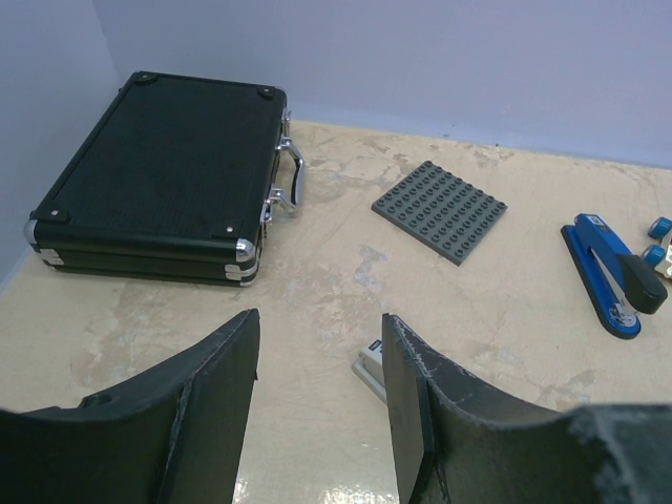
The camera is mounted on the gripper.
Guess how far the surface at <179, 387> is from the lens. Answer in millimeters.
about 79 mm
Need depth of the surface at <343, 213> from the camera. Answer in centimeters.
about 49.6 cm
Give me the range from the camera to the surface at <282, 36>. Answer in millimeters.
about 553 mm
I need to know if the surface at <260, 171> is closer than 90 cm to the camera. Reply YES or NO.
YES
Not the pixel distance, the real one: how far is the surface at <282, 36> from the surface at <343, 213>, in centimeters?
about 26.7 cm
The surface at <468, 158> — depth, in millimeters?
about 597 mm
